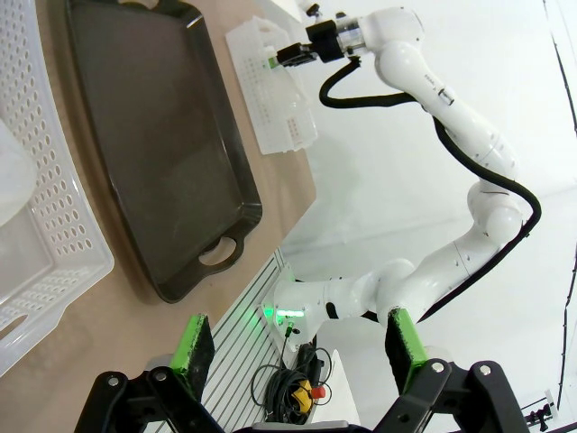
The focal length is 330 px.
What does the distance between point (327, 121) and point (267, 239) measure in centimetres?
76.9

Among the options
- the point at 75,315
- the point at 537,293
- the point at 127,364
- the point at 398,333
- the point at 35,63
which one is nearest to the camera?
the point at 398,333

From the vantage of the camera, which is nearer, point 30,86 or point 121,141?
point 30,86

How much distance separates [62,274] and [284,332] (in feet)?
2.585

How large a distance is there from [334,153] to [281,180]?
0.605m

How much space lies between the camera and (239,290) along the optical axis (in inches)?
19.81

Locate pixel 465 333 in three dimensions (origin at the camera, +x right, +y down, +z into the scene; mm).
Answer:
(841, 532, 1330)

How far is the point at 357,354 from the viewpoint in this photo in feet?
5.039

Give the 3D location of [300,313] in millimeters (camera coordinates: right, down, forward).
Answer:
(36, 261, 897)

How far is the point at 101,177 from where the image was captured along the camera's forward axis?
0.296 metres

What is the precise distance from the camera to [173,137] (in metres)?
0.411

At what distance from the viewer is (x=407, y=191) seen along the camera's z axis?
1.246 meters

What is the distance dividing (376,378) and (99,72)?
5.789 ft

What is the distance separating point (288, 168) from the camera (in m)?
0.788

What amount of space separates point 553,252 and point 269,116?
4.263 ft

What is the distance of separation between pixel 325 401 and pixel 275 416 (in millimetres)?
421

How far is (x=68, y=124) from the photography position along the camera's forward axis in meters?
0.264

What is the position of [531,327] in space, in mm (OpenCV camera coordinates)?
(1175, 512, 1210)

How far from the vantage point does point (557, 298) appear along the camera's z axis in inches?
44.14

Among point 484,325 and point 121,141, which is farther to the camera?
point 484,325

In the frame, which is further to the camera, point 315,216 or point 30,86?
point 315,216

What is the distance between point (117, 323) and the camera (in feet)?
0.932

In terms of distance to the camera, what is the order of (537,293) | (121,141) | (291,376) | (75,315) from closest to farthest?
(75,315) → (121,141) → (291,376) → (537,293)
